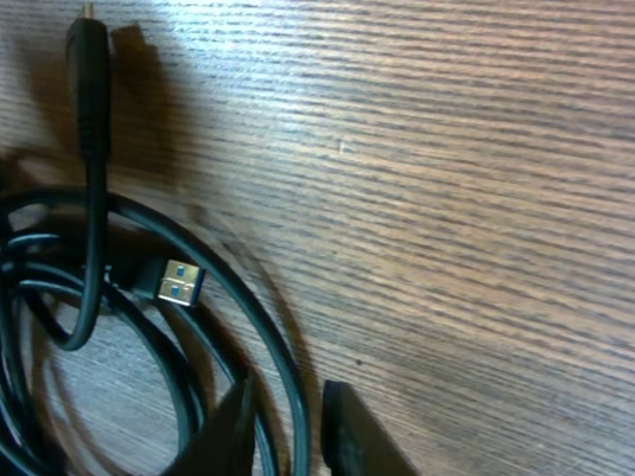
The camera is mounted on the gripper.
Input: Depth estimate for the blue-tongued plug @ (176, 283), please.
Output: 141 millimeters
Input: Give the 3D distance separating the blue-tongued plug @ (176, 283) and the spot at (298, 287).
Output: 40 millimeters
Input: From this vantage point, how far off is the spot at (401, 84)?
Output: 113 millimeters
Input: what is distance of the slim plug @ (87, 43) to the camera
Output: 122 millimeters
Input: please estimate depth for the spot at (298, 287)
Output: 134 millimeters
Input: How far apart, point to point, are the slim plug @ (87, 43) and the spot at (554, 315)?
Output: 143 millimeters
